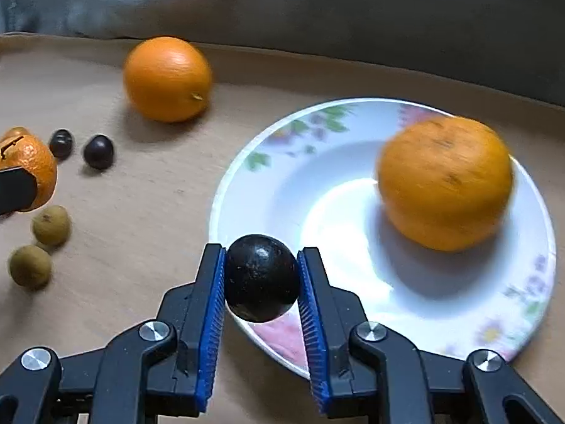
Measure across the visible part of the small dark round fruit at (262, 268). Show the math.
Actual size ≈ 2.7 cm
Edges: (262, 234), (262, 323)
Size in pixels = 323 − 234 = 89 px
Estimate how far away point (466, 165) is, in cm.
15.7
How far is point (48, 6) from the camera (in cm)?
40.5
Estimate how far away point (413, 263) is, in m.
0.190
